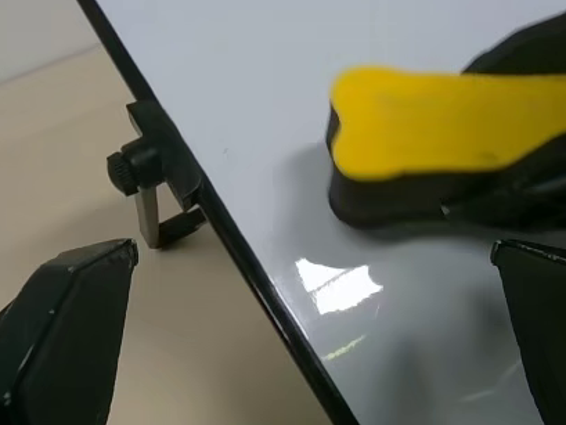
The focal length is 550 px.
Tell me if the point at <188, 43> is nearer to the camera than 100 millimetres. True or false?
false

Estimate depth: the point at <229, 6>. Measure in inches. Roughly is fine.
6 inches

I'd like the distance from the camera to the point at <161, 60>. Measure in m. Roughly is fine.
0.15 metres

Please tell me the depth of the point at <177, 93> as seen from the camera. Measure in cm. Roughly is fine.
15 centimetres

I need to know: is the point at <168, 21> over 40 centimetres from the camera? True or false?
false

